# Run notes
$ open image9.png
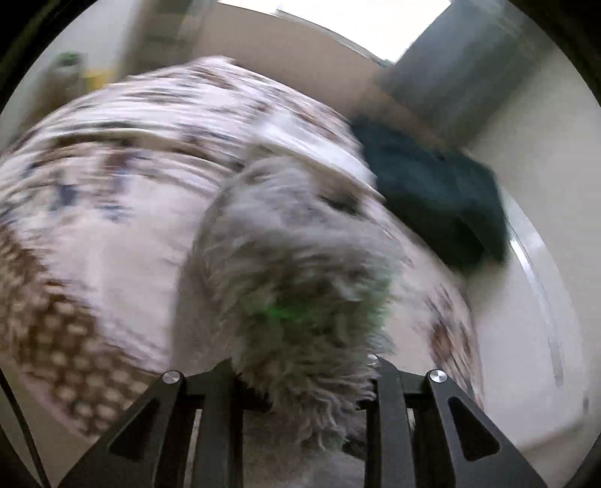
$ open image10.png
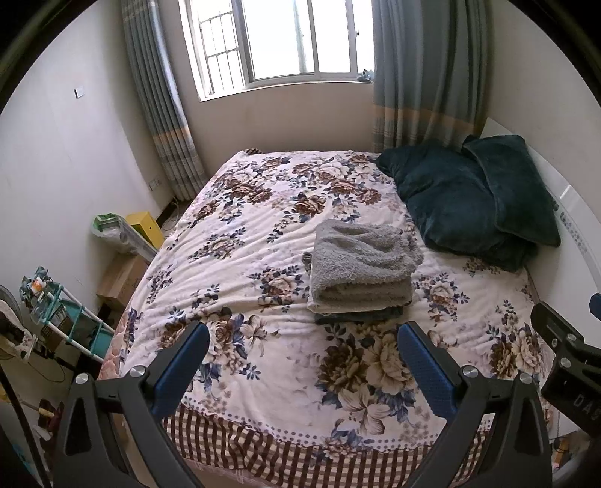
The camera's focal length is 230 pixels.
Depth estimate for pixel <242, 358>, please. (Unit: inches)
26.1
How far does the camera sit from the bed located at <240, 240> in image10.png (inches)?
40.4
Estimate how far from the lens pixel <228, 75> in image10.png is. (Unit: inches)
61.6
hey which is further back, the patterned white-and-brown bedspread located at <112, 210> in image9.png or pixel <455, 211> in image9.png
pixel <455, 211> in image9.png
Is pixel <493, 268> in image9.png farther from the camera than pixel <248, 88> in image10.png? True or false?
false
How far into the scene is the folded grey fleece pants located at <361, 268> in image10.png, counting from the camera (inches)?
21.6
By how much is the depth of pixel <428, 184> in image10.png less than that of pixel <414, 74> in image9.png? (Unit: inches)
8.1
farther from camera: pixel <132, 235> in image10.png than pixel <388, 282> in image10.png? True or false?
true
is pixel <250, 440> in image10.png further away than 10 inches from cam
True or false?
true
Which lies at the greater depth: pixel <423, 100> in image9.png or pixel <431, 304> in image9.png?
pixel <423, 100> in image9.png
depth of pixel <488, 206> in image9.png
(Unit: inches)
32.8
